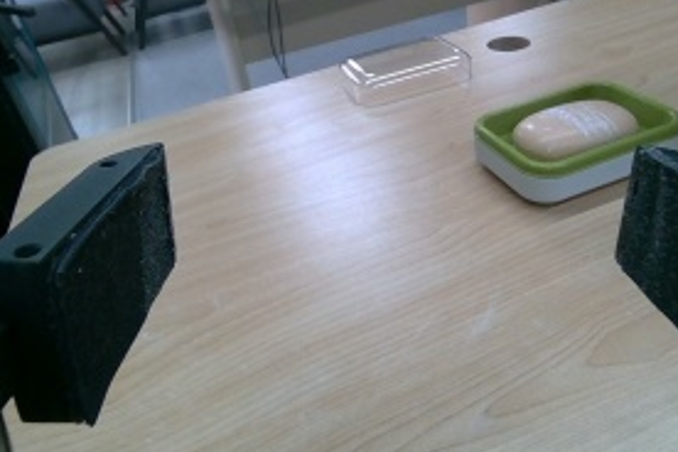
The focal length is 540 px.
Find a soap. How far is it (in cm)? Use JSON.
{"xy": [563, 131], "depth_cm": 37.8}
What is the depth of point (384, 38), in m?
1.712
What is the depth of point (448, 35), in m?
0.681
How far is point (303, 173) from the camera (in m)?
0.460
